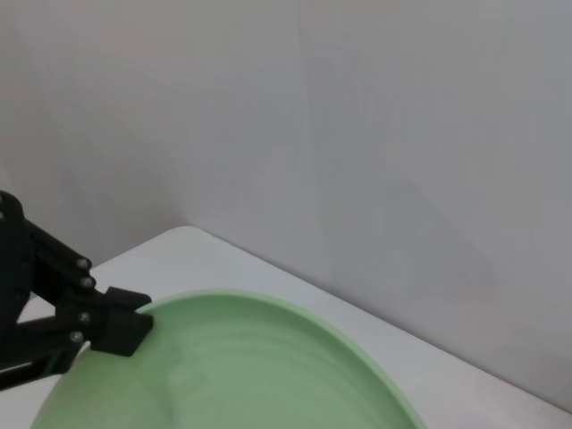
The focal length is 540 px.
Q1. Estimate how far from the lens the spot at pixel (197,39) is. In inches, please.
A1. 20.8in

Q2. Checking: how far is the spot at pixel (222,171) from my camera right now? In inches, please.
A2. 25.0in

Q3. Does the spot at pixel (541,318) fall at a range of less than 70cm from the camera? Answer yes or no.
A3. yes

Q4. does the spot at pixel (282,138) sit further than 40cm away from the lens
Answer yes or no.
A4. yes

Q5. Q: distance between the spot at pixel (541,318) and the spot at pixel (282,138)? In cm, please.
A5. 27.9cm

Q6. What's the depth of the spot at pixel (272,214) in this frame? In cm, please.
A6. 62.0cm

